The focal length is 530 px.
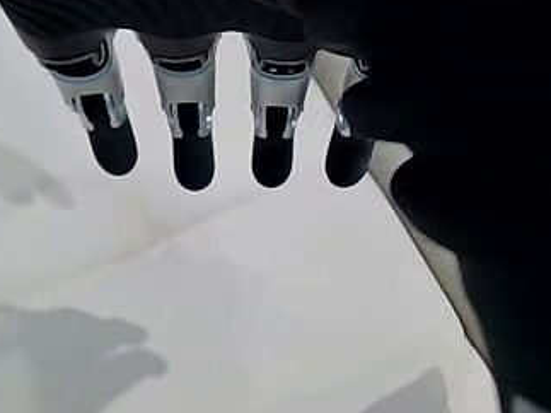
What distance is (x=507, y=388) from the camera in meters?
0.07

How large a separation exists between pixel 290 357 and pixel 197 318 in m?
0.07

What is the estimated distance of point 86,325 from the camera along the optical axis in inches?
9.40

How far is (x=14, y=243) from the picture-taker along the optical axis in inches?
9.34

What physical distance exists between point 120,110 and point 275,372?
0.19 metres

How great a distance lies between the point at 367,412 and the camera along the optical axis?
1.061ft

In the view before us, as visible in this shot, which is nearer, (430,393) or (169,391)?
(169,391)

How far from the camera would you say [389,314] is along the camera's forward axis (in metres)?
0.38

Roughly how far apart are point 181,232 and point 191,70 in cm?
16.2

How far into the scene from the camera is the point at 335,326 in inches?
13.44

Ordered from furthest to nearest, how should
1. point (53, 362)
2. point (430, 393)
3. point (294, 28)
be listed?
point (430, 393), point (53, 362), point (294, 28)

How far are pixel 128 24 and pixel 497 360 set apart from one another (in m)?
0.08

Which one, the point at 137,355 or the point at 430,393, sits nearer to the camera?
the point at 137,355

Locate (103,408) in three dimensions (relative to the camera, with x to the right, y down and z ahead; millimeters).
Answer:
(-76, 89, 225)

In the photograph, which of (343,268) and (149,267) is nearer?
(149,267)

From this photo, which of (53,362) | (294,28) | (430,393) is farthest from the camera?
(430,393)

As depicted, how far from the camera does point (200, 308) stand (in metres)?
0.28

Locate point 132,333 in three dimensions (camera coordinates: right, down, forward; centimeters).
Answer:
(-6.9, 6.2, 25.1)

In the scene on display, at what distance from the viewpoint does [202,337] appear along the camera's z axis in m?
0.28

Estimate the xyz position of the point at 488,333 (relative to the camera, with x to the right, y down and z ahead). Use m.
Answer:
(0.028, 0.017, 0.070)

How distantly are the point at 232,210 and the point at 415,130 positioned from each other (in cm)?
27.3

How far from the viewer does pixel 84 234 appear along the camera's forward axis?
0.26 m

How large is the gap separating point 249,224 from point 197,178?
0.499 ft
